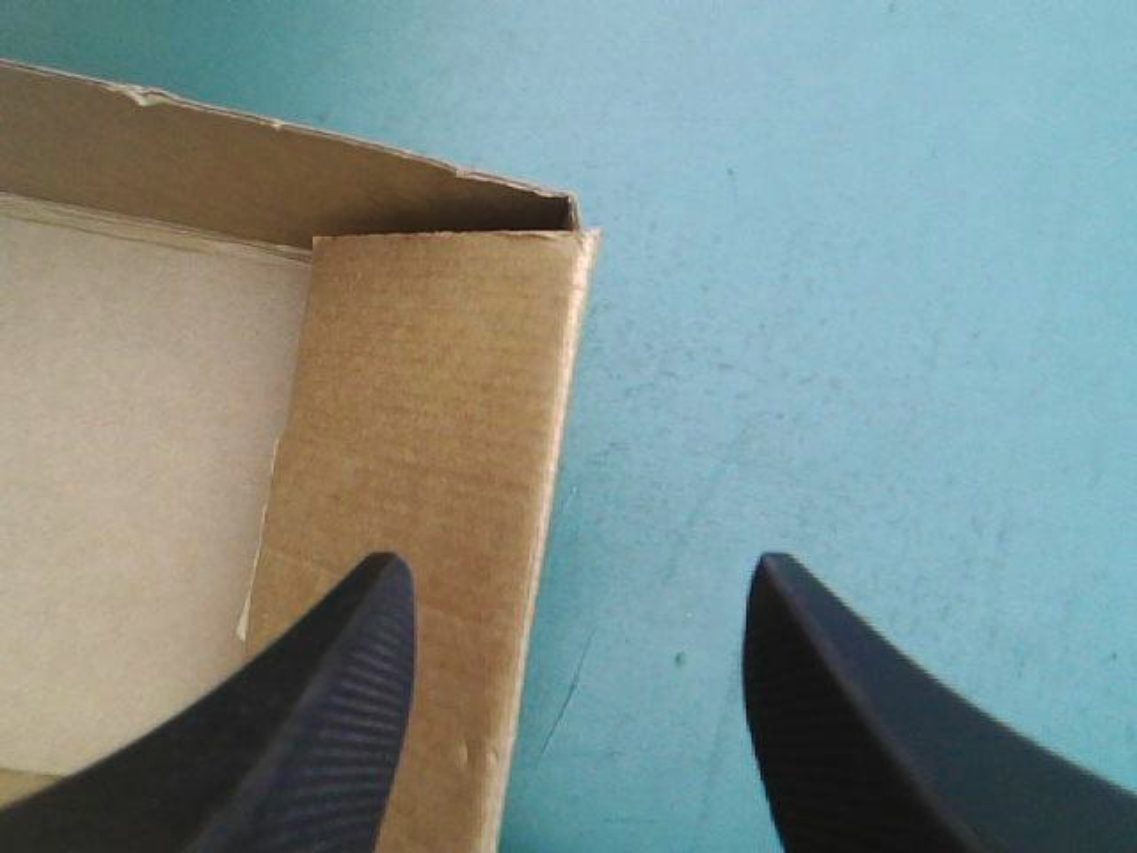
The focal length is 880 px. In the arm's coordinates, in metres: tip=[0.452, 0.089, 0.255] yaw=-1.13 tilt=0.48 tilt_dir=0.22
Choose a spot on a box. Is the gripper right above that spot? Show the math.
Box: pixel (290, 342)
Where the gripper would land: (543, 575)
Gap right in the picture ~ -0.072 m
Gap up in the picture ~ 0.061 m
Picture right, in the arm's axes = (cos(yaw), sin(yaw)) = (cos(-1.13), sin(-1.13)) = (0.427, -0.904)
Picture up, in the arm's axes = (-sin(yaw), cos(yaw)) = (0.904, 0.427)
Move = gap right * picture right + gap up * picture up = -0.072 * (0.427, -0.904) + 0.061 * (0.904, 0.427) = (0.024, 0.091) m
Goal = tip + move = (0.452, 0.089) + (0.024, 0.091) = (0.476, 0.180) m
Length of the move = sqrt(0.024**2 + 0.091**2) = 0.094 m
Lined up (within 0.02 m)? 0.094 >= 0.02, so no
